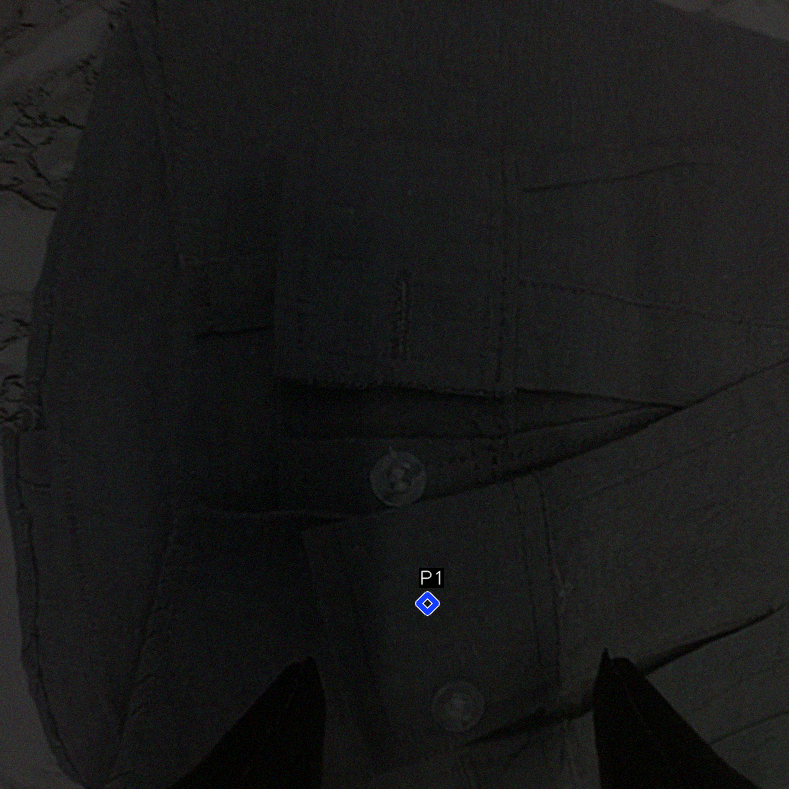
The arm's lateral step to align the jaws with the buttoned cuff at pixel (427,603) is 7mm to the left.
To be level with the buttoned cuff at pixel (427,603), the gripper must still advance 26mm.
